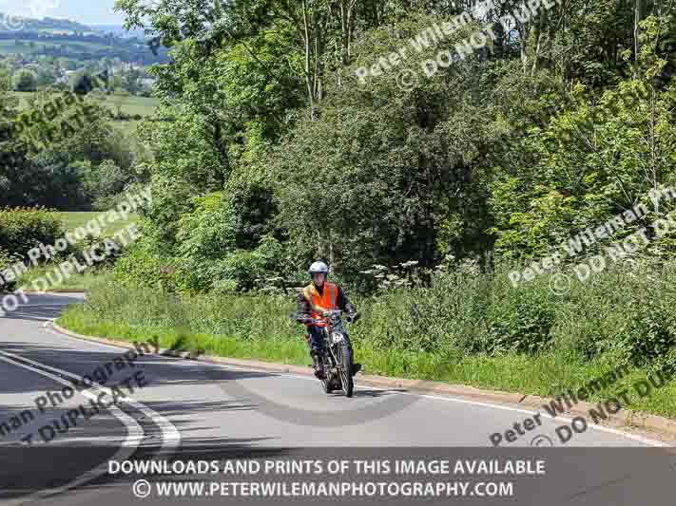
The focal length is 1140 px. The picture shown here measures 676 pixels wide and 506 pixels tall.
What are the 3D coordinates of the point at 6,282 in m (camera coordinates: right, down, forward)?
(-20.65, 1.83, 70.74)

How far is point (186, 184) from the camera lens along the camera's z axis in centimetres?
5718

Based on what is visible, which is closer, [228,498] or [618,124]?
[228,498]

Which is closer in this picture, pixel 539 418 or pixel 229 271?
pixel 539 418

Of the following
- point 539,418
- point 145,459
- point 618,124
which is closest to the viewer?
point 145,459

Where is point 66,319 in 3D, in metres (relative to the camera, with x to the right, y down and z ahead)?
(-10.83, 2.65, 45.30)

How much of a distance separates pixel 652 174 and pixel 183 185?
27142mm

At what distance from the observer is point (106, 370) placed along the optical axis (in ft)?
81.1

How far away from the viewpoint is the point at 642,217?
35969 millimetres

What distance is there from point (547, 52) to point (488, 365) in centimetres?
2855

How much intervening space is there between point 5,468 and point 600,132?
103ft

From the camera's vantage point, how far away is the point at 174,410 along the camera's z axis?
15.9m

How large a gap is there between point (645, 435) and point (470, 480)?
3651mm

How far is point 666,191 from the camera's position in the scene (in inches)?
1394

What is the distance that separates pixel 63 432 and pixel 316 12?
1358 inches

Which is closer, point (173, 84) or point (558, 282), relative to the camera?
point (558, 282)

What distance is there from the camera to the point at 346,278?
38255 millimetres

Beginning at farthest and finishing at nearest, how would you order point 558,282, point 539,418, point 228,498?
point 558,282 > point 539,418 > point 228,498

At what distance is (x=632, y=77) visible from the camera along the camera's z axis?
41.1 m

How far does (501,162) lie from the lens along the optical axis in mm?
39963

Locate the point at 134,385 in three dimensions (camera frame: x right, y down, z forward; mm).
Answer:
(-3661, 2395, 20481)

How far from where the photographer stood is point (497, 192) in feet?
131

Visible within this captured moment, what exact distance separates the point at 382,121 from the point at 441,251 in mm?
5315
